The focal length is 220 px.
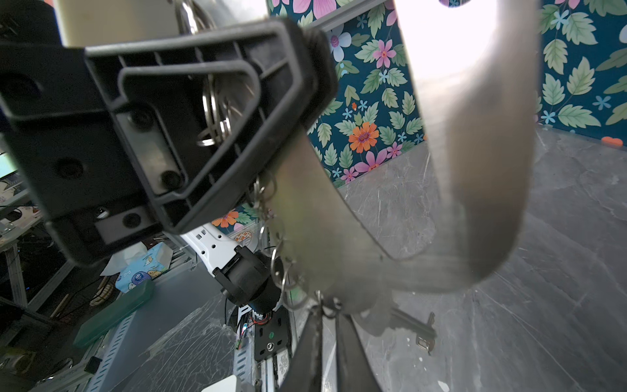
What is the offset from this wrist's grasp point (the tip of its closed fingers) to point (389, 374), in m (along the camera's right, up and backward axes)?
(0.086, -0.197, -0.220)

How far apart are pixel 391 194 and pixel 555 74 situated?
0.45 m

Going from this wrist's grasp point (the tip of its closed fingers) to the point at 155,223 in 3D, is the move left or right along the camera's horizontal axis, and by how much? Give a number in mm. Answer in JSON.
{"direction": "left", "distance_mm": 75}

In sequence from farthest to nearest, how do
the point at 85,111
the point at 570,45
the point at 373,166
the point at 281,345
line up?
the point at 373,166 > the point at 570,45 > the point at 281,345 > the point at 85,111

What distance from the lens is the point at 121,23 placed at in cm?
8.9

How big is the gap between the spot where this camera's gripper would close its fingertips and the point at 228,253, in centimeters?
34.4

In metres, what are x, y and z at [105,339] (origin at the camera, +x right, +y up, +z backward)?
(-0.598, -0.376, -0.590)

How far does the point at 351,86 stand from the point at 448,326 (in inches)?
22.56

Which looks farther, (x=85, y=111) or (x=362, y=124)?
(x=362, y=124)

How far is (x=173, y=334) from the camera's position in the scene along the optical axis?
0.51 metres

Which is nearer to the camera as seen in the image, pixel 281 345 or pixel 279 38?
pixel 279 38

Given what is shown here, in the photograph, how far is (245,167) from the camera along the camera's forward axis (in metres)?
0.07

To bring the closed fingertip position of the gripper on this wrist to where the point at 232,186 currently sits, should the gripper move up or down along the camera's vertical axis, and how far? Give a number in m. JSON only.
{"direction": "up", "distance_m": 0.052}

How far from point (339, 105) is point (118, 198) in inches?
24.66

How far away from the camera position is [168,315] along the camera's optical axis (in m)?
0.56

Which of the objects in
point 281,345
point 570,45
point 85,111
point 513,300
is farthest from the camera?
point 570,45

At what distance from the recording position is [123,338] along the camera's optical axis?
564 millimetres

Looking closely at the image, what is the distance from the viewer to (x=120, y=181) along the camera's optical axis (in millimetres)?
84

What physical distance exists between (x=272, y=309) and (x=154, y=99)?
0.45m

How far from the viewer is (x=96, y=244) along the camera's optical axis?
0.09 meters

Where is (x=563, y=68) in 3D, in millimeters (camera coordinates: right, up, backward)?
(515, 251, -483)

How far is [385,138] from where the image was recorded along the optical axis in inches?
29.21

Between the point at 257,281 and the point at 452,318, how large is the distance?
0.32 m

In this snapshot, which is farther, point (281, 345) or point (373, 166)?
point (373, 166)

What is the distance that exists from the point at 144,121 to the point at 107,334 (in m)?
0.85

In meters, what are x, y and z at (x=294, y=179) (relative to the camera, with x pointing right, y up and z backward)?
(-0.011, 0.003, -0.072)

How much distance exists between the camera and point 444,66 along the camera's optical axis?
4.0 cm
